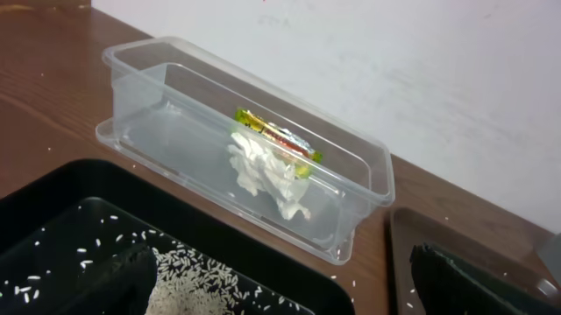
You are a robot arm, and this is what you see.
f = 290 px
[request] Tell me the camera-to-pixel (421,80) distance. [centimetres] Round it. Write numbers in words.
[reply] fifty-three centimetres
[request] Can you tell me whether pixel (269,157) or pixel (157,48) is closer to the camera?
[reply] pixel (269,157)
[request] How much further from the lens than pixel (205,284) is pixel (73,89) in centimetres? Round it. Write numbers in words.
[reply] fourteen centimetres
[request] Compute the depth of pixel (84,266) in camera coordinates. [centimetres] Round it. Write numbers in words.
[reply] twenty-two centimetres
